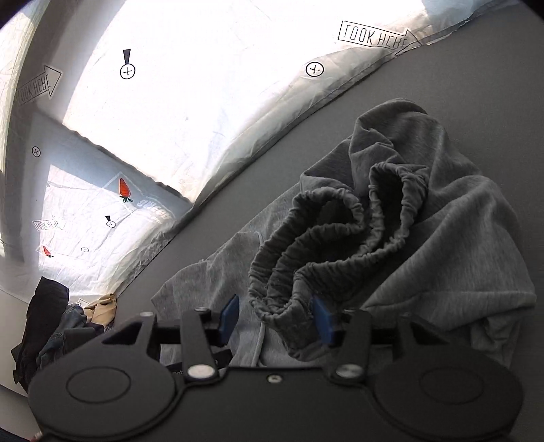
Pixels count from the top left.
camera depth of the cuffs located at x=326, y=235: 6.4 inches
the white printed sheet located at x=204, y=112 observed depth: 14.8 inches
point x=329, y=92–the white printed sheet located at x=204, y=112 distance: 8.2 inches
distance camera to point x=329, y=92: 14.1 inches
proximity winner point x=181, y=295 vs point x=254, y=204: point x=181, y=295
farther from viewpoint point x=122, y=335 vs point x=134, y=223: point x=134, y=223
